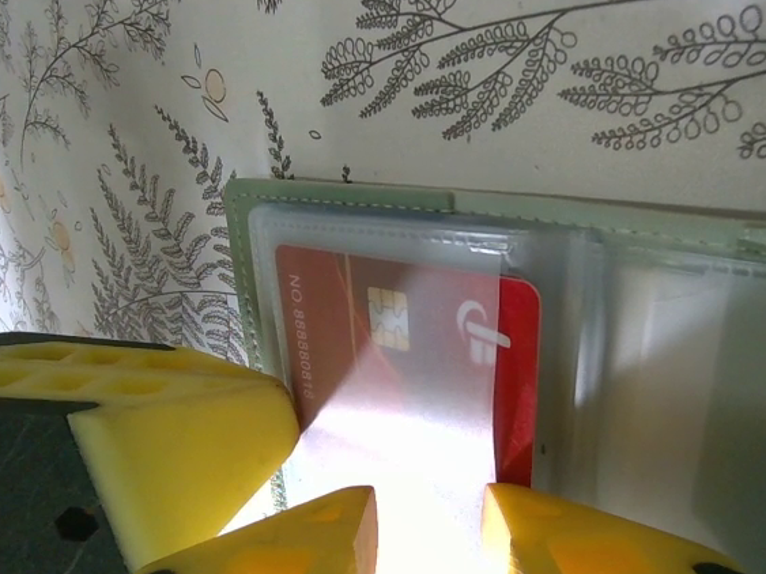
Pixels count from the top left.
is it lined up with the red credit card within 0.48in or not no
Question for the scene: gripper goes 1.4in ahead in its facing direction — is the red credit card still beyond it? no
